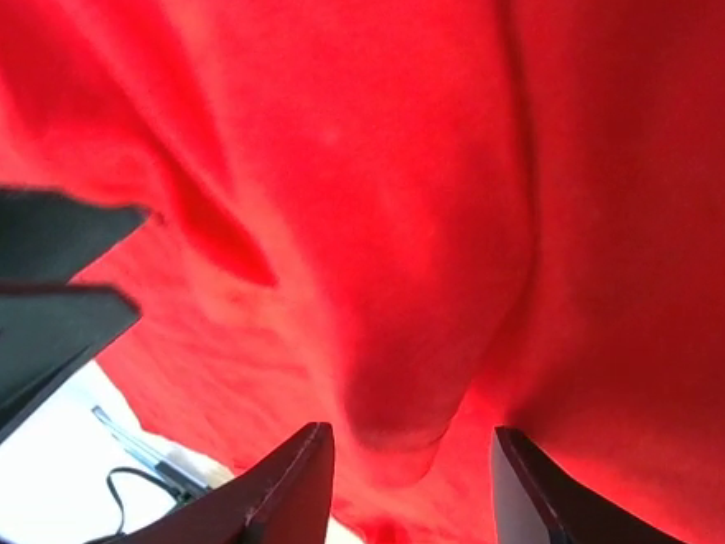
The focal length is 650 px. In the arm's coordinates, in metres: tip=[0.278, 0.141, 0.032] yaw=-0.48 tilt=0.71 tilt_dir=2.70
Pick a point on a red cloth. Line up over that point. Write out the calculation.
Red cloth: at (613, 208)
Going straight down, the gripper lands at: (408, 433)
Error right in the picture ~ 0.025 m
Error up in the picture ~ 0.067 m
Picture right, in the arm's axes = (cos(yaw), sin(yaw)) = (cos(-0.48), sin(-0.48)) = (0.887, -0.462)
Picture up, in the arm's axes = (-sin(yaw), cos(yaw)) = (0.462, 0.887)
Move = error right * picture right + error up * picture up = 0.025 * (0.887, -0.462) + 0.067 * (0.462, 0.887) = (0.053, 0.048) m
New position = tip + move = (0.278, 0.141) + (0.053, 0.048) = (0.331, 0.189) m
Distance to move = sqrt(0.053**2 + 0.048**2) = 0.072 m
Lined up before the move (within 0.02 m)? 0.072 >= 0.02, so no
